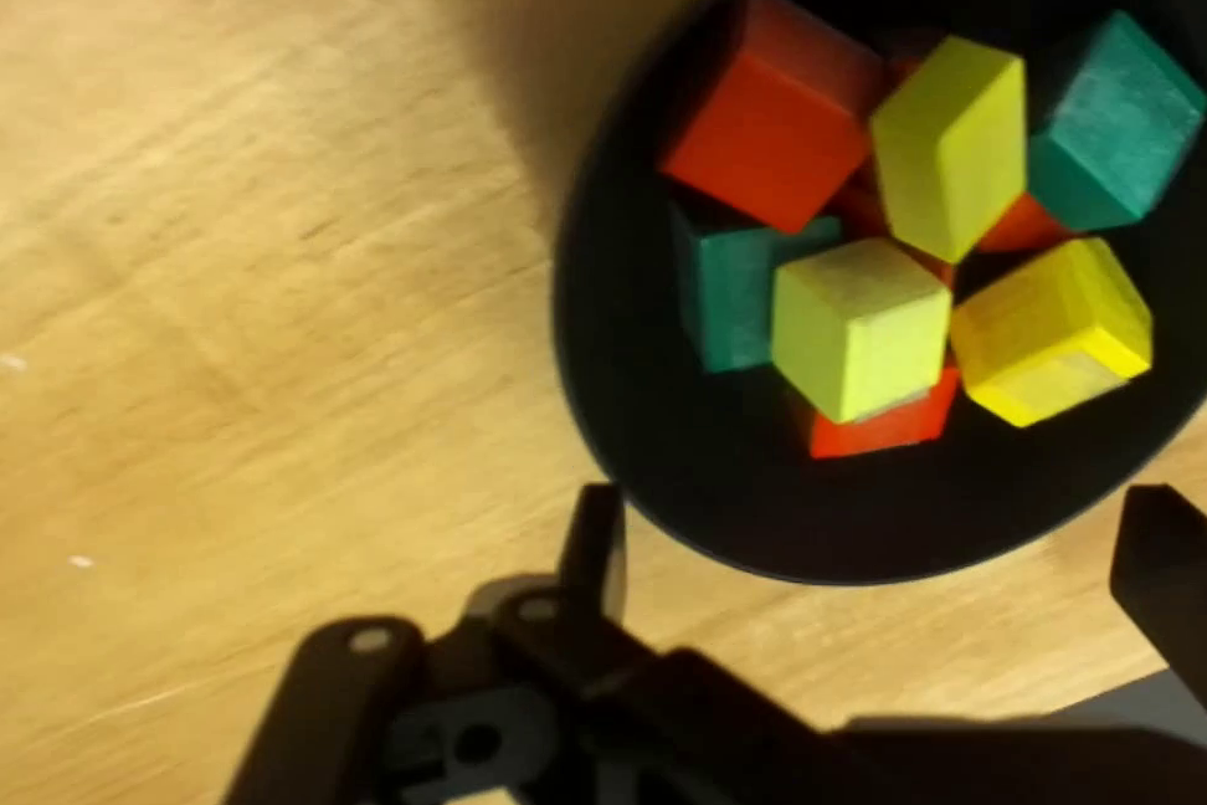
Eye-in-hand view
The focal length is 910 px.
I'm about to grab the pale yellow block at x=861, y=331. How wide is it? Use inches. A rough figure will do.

roughly 2 inches

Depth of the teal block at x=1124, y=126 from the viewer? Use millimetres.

Maybe 203 millimetres.

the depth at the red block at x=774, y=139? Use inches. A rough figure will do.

Roughly 8 inches.

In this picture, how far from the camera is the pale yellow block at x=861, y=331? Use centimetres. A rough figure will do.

Close to 21 centimetres.

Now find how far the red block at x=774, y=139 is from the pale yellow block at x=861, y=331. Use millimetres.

About 47 millimetres apart.

